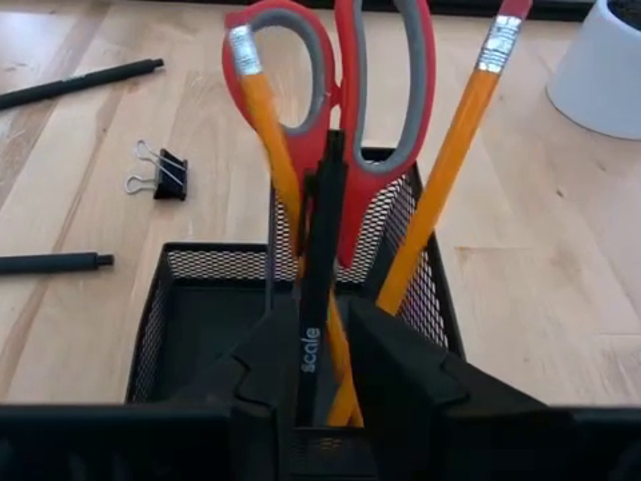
If the photo were rotated 180 degrees, which side of the red-handled scissors at pixel (x=306, y=139) would the black pen at pixel (x=142, y=67) be on, right or left? right
If the black pen at pixel (x=142, y=67) is pushed straight away from the red-handled scissors at pixel (x=306, y=139), which way does the black pen at pixel (x=142, y=67) slide in the image, right or left? left
If a sensor reports each object's distance from the lens in meters, which reading would be lower, the red-handled scissors at pixel (x=306, y=139) or the black pen at pixel (x=142, y=67)? the red-handled scissors
